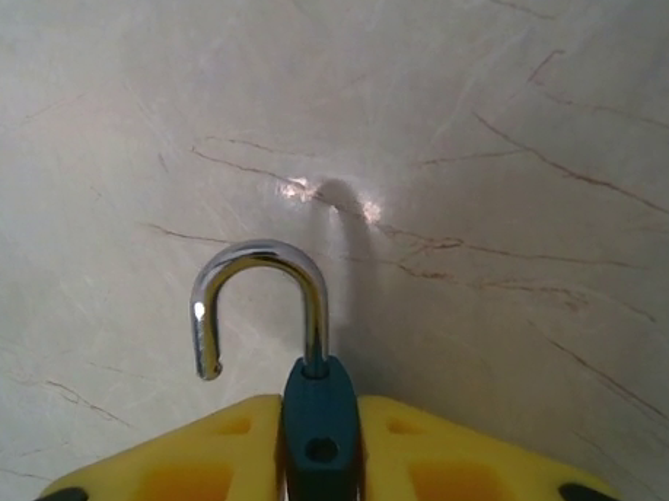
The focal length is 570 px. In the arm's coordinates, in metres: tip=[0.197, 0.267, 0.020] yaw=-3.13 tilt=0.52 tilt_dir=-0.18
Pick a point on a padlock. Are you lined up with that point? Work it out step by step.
Padlock: pixel (318, 434)
Where the gripper would land: (320, 426)
Error right in the picture ≈ 0.003 m
Error up in the picture ≈ 0.006 m
Picture right, in the arm's axes = (cos(yaw), sin(yaw)) = (cos(-3.13), sin(-3.13)) = (-1.000, -0.012)
Picture up, in the arm's axes = (-sin(yaw), cos(yaw)) = (0.012, -1.000)
Move = error right × picture right + error up × picture up = 0.003 × (-1.000, -0.012) + 0.006 × (0.012, -1.000) = (-0.003, -0.006) m
Target = tip + move = (0.197, 0.267) + (-0.003, -0.006) = (0.194, 0.261) m
Distance to move = √((-0.003)² + (-0.006)²) = 0.007 m
Lined up (within 0.02 m)? 0.007 < 0.02, so yes
